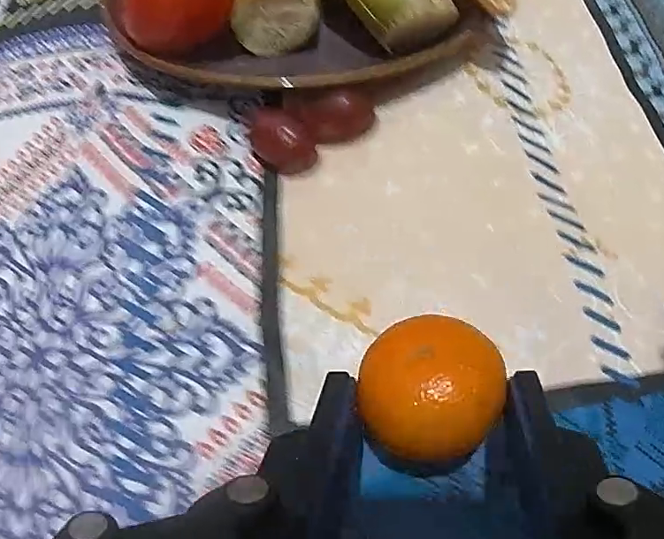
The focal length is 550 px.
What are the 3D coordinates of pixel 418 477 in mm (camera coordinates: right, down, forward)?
(21, 55, 134)

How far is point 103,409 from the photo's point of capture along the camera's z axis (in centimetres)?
14.5

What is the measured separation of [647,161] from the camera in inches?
7.77

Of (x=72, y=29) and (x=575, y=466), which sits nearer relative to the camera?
(x=575, y=466)

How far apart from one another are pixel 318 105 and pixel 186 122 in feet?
0.174

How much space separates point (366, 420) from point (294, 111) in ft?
0.407

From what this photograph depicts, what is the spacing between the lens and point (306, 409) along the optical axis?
0.482 ft

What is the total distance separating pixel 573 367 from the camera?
150 millimetres

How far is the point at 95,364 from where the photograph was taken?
154mm

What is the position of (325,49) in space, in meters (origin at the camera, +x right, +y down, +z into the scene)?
(-0.005, -0.092, 0.216)

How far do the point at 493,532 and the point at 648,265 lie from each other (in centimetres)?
11.2

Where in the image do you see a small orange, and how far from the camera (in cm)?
(432, 390), 10.4 cm

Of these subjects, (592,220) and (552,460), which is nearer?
(552,460)

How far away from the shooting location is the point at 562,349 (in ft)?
0.503

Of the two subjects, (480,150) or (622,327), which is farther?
(480,150)

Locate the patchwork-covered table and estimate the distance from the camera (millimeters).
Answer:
(37, 246), 175 millimeters

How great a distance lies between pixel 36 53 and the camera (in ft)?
0.726

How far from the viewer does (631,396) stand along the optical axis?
0.146 metres

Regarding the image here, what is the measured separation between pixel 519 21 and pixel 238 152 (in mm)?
155
